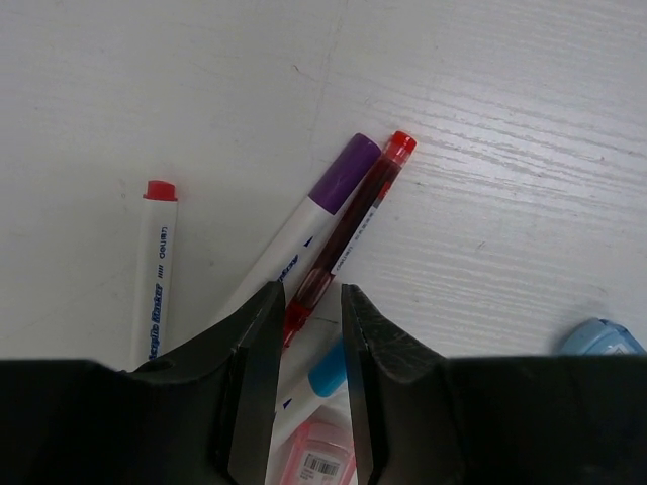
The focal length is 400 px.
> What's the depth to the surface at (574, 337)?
149mm
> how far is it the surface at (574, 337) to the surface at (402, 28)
133mm
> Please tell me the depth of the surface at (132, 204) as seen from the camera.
158mm
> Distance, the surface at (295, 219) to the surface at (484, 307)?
82mm
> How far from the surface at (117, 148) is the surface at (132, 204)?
23mm
